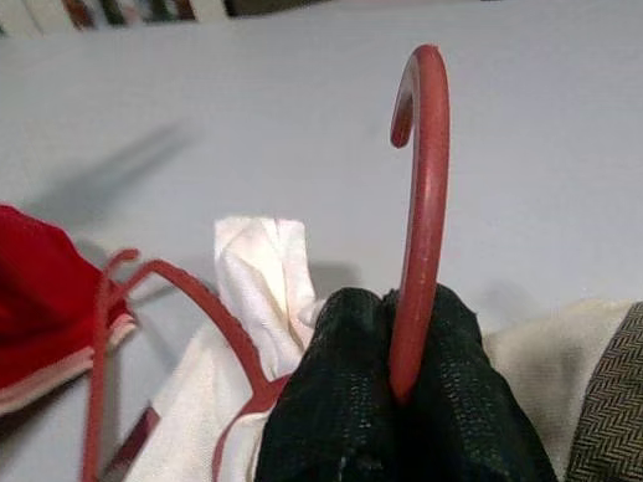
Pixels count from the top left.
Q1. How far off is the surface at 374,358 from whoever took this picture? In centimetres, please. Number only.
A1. 6.7

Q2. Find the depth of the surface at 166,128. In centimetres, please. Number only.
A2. 36.1

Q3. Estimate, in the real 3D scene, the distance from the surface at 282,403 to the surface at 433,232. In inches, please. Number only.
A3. 1.2

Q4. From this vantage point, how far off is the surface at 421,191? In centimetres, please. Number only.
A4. 6.6

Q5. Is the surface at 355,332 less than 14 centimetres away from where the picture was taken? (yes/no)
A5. Yes.

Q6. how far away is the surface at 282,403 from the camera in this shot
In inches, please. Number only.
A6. 2.6

